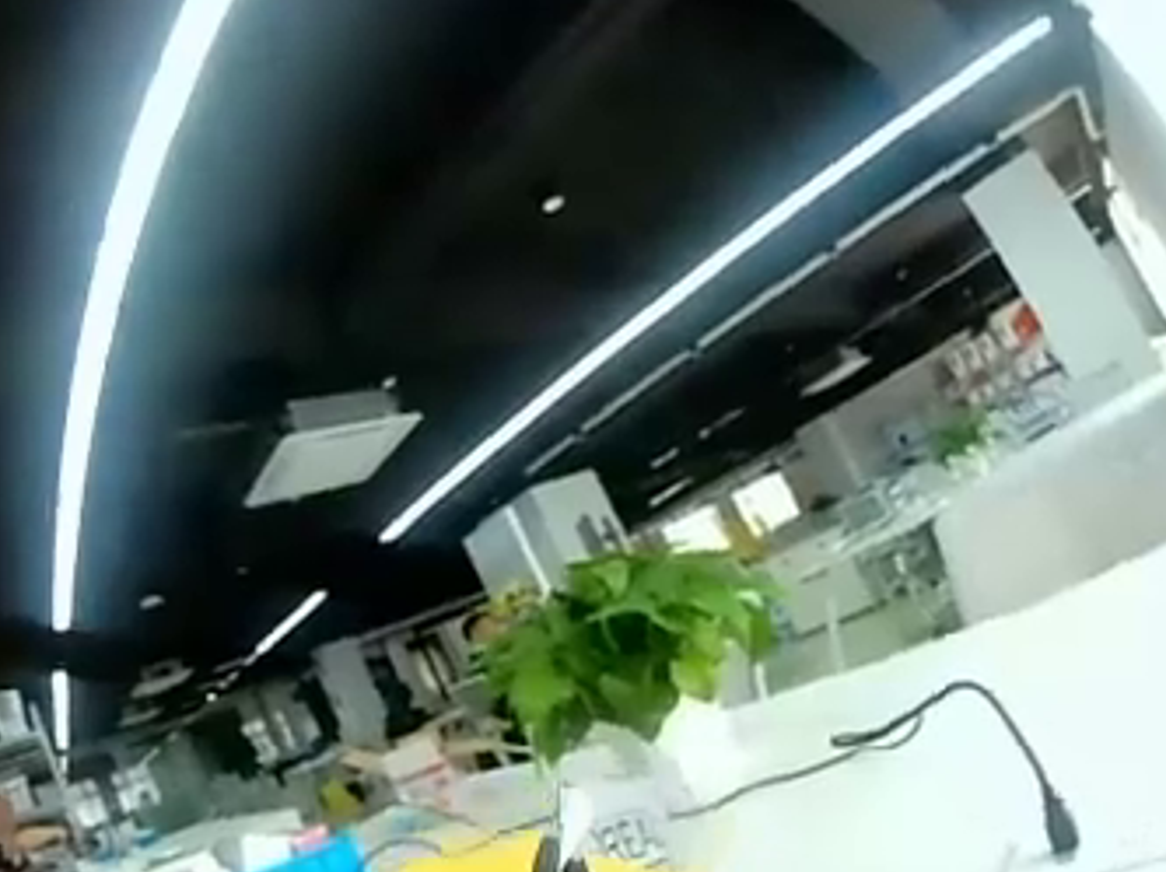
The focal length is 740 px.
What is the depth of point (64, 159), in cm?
172.4
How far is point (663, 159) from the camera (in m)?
3.122
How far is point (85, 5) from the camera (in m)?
1.313
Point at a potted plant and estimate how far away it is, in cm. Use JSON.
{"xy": [635, 639], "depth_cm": 78.9}
